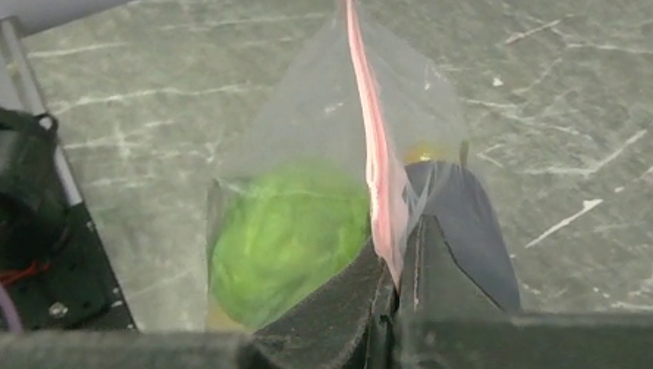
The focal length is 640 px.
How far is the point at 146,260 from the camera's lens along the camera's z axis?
0.616m

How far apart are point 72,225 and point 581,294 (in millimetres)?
467

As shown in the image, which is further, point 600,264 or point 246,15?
point 246,15

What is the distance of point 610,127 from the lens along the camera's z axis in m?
0.659

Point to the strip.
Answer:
(369, 112)

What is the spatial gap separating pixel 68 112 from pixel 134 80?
7.3cm

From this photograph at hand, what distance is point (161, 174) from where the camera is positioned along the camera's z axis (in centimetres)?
66.4

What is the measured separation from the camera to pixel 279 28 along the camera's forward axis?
30.10 inches

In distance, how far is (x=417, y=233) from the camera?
0.124 metres

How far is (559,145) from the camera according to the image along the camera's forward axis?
2.136ft

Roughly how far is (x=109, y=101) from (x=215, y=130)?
0.122 metres

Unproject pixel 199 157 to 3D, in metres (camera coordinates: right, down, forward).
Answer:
(-0.124, -0.029, 0.673)

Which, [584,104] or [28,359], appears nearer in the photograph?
[28,359]

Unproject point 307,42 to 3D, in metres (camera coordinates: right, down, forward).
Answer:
(-0.020, -0.166, 0.751)

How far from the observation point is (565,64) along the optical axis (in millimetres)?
710

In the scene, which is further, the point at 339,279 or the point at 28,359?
the point at 339,279

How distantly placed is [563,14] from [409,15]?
0.641 feet

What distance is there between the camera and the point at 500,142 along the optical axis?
2.157ft
